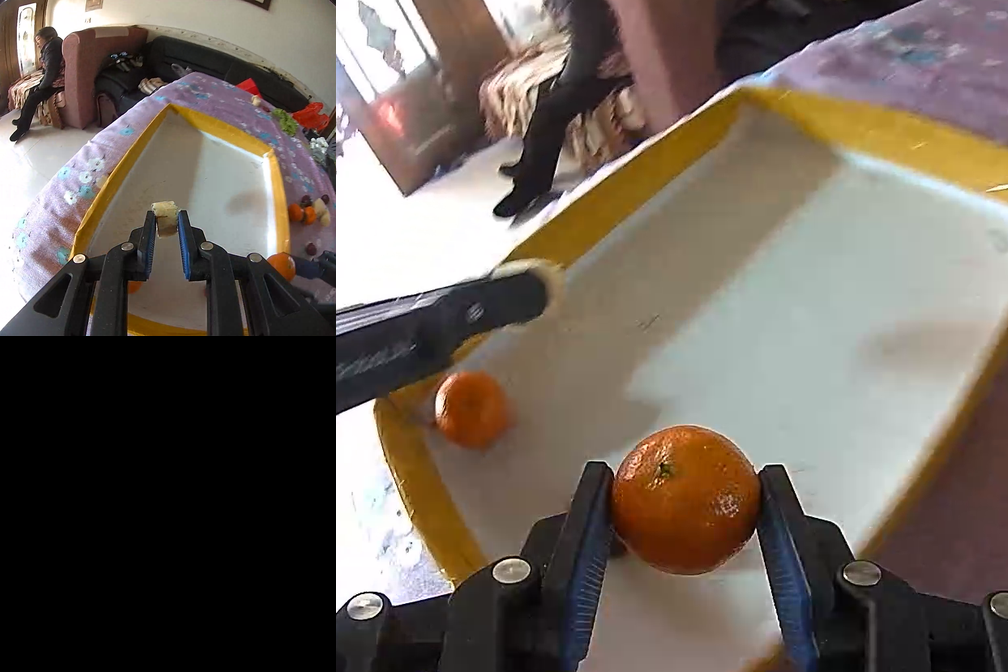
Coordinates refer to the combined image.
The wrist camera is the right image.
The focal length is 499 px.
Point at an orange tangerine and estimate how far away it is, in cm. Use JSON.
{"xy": [685, 499], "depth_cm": 10.0}
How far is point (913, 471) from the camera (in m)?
0.132
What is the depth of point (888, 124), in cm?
25.3
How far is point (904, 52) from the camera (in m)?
0.371
